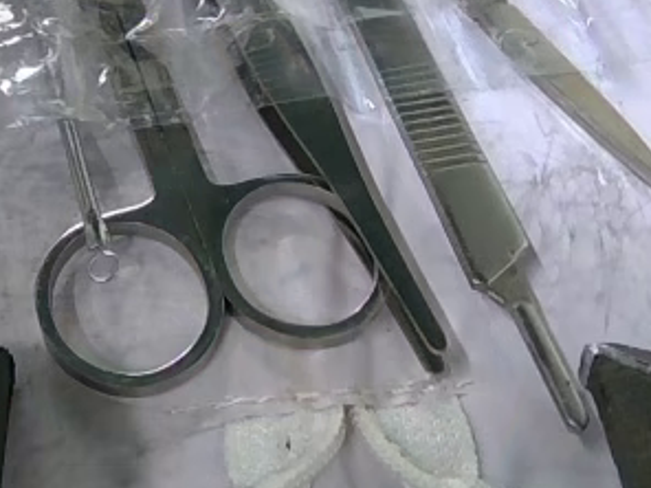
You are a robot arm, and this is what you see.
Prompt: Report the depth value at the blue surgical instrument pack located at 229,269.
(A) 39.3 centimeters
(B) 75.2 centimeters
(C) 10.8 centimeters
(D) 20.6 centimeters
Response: (C) 10.8 centimeters

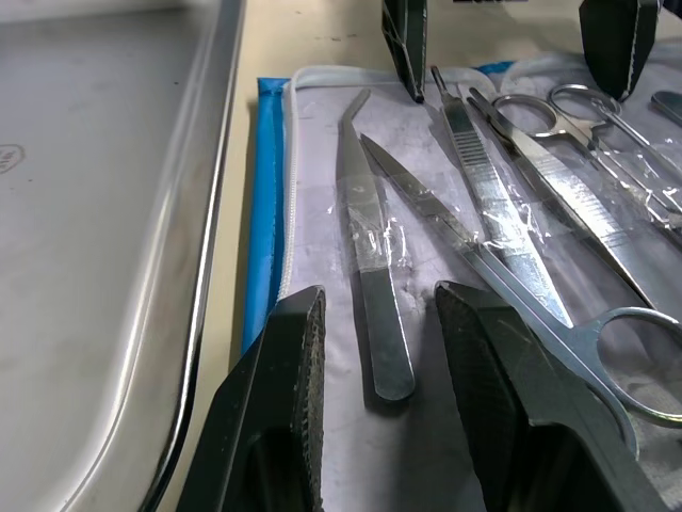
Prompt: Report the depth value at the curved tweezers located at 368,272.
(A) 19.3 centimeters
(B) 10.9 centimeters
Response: (B) 10.9 centimeters

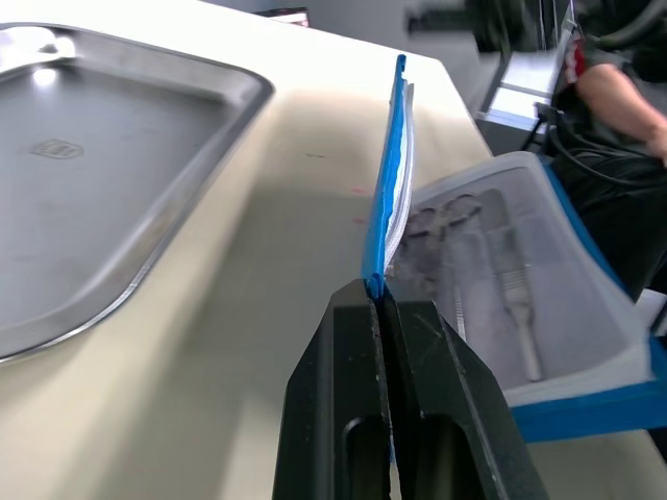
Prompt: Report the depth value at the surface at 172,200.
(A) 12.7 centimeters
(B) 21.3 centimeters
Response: (B) 21.3 centimeters

